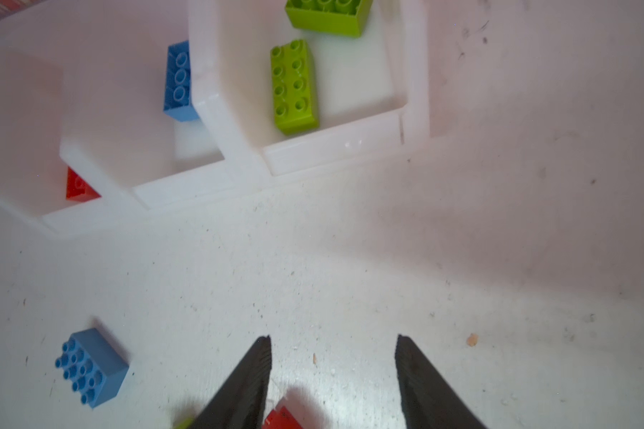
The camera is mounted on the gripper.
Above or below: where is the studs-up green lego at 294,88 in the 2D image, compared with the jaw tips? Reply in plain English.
The studs-up green lego at 294,88 appears above the jaw tips in the 2D image.
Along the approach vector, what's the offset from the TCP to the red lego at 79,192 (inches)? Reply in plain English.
The along-axis distance from the fingertips to the red lego at 79,192 works out to 6.8 inches.
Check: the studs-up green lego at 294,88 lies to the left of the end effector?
yes
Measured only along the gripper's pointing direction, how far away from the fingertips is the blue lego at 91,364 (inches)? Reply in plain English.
Along where the gripper points, the separation between its tips and the blue lego at 91,364 is 3.2 inches.
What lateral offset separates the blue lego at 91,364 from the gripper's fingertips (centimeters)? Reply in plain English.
I need to move sideways to line up with the blue lego at 91,364, and the move is 22.2 centimeters left.
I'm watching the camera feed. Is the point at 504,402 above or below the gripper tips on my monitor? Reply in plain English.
In the picture, the point at 504,402 is below the gripper tips.
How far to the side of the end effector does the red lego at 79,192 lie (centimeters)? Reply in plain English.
Taken left-right from the claw, the red lego at 79,192 is located 25.7 centimeters left.
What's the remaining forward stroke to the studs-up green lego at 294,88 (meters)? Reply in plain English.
The studs-up green lego at 294,88 lies ahead of the gripper tips, along the gripper axis, by 0.143 meters.
